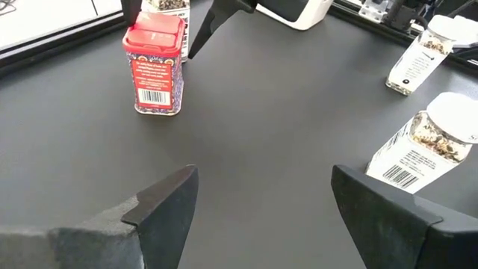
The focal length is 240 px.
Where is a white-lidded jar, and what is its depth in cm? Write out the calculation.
Position in the image: (429, 49)
Edges: (411, 45), (437, 67)
Apparent span = √((437 - 411)² + (67 - 45)²) = 34 px
Physical span ≈ 4.8 cm
Distance = focal length × physical span / apparent span = 240 × 4.8 / 34 = 33.9 cm
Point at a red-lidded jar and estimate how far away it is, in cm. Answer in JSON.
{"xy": [153, 36], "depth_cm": 21.1}
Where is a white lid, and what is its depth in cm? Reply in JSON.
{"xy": [452, 109], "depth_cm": 18.7}
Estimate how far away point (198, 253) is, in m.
0.182
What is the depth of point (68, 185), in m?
0.194
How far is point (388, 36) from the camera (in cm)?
51.5
